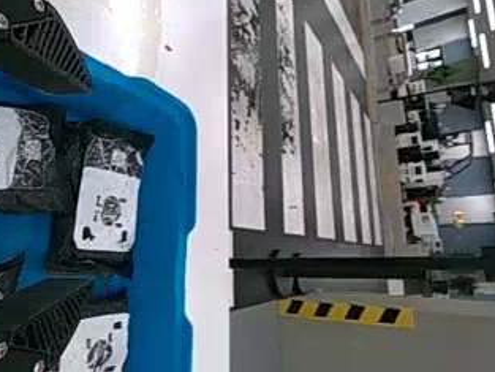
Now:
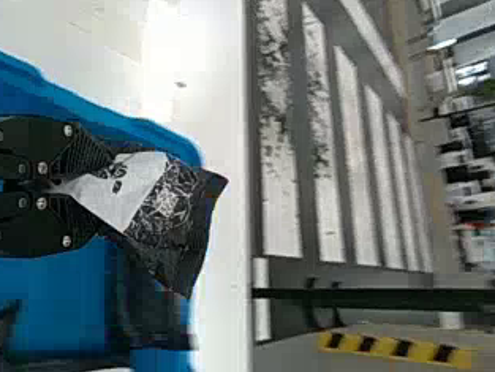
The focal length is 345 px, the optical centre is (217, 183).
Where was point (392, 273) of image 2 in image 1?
[347, 245]
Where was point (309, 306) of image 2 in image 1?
[272, 276]
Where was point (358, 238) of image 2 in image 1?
[318, 212]
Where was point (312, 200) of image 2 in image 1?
[277, 174]
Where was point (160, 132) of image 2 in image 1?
[157, 92]
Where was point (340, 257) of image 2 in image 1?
[301, 230]
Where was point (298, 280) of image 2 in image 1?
[261, 252]
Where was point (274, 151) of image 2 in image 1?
[242, 125]
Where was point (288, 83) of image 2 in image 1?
[257, 57]
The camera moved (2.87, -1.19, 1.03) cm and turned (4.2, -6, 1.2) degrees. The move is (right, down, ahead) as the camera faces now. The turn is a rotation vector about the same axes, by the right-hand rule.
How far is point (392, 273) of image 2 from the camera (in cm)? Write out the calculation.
Match in image 1: (347, 245)
Lens distortion: small
Without the rotation = (347, 245) rotated by (-4.2, 6, -1.2) degrees = (394, 272)
Parallax in x = 394 - 392 = 2 px, too small to triangulate
Depth by eye ≈ 367.6 cm
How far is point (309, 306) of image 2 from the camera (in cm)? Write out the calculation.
Match in image 1: (272, 276)
Lens distortion: small
Without the rotation = (272, 276) rotated by (-4.2, 6, -1.2) degrees = (314, 305)
Parallax in x = 314 - 309 = 5 px, too small to triangulate
Depth by eye ≈ 214.2 cm
